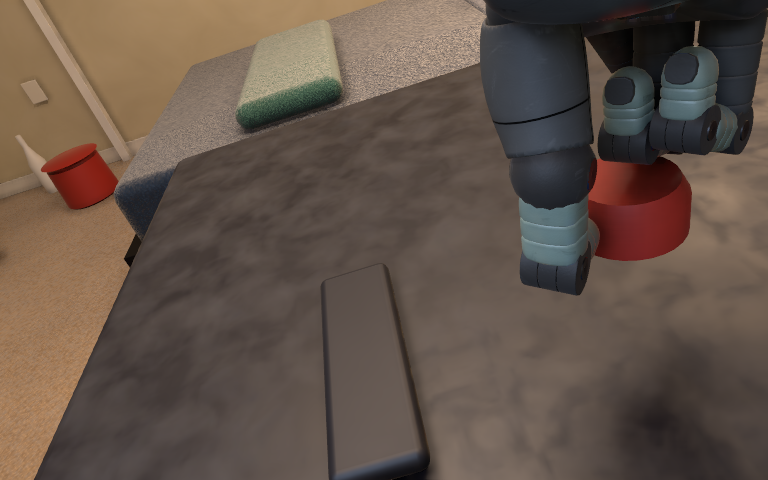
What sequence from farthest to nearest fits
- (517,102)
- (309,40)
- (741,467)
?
1. (309,40)
2. (741,467)
3. (517,102)

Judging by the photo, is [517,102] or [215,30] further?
[215,30]

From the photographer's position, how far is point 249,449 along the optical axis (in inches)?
11.71

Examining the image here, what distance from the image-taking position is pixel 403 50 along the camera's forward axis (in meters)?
1.998

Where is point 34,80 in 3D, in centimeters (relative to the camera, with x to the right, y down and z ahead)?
(-190.2, -86.8, 295.5)

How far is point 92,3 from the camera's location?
2.805 metres

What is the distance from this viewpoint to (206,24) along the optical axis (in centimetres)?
292.6

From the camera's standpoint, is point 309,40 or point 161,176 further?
point 309,40

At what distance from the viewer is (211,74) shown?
254.6 cm

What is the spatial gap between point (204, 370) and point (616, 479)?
0.254 m

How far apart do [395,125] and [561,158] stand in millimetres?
437

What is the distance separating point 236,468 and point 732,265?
29.6 cm

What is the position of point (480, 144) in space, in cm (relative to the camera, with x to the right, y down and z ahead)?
(9.0, -8.9, 50.7)

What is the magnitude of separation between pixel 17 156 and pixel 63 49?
0.766 metres

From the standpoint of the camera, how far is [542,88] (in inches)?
6.72

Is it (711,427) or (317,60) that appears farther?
(317,60)

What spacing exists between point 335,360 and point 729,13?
24.3 cm

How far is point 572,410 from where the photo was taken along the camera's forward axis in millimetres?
262

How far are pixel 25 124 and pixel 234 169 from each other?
10.329 ft

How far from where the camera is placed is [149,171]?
1.714m

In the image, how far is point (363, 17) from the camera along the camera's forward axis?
2.617 metres

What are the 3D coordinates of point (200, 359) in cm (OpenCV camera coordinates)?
(-12.5, 8.2, 37.0)

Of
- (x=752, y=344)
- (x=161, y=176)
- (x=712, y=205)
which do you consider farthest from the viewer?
(x=161, y=176)
